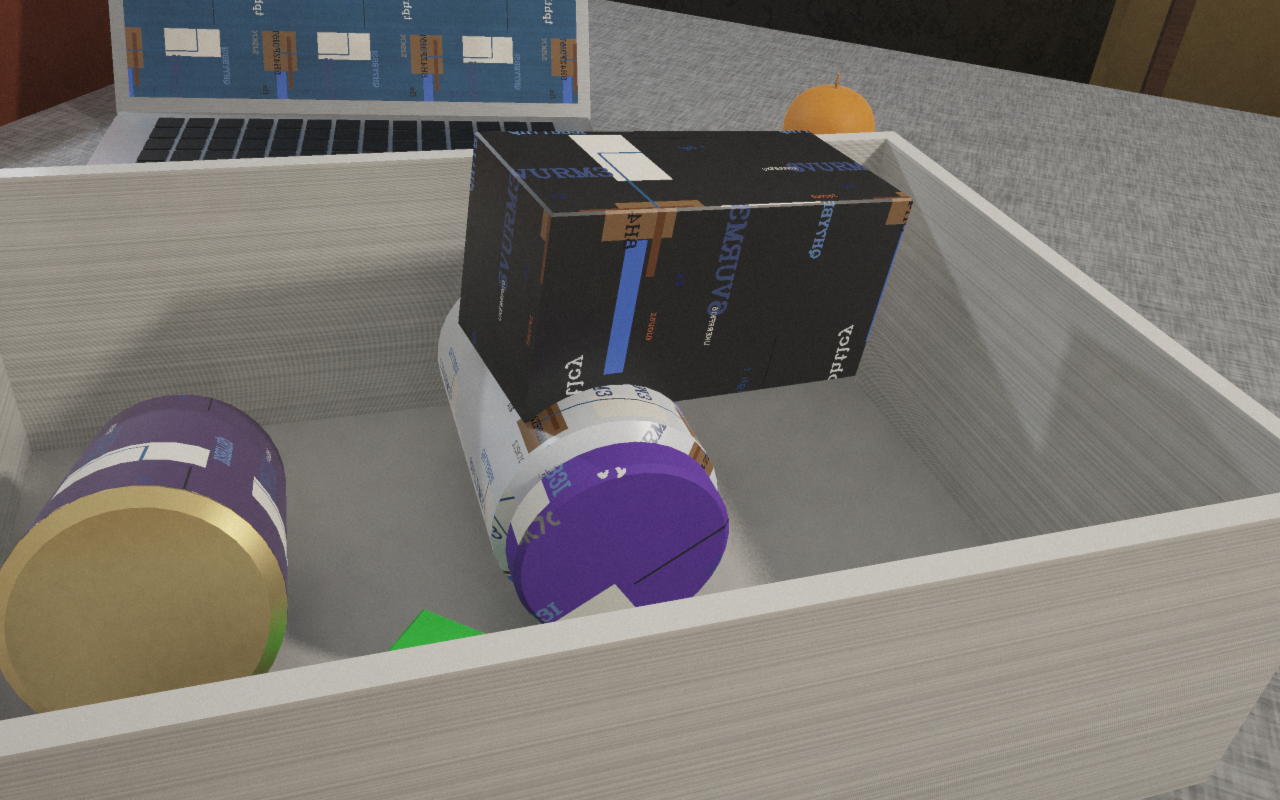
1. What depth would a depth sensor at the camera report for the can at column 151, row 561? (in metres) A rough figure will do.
0.25 m.
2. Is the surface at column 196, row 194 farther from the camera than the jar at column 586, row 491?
Yes.
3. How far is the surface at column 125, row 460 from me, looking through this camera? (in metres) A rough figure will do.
0.27 m.
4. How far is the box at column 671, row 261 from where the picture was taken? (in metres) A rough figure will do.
0.32 m.
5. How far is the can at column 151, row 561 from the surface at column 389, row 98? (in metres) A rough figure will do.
0.55 m.
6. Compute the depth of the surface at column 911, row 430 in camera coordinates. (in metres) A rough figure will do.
0.47 m.
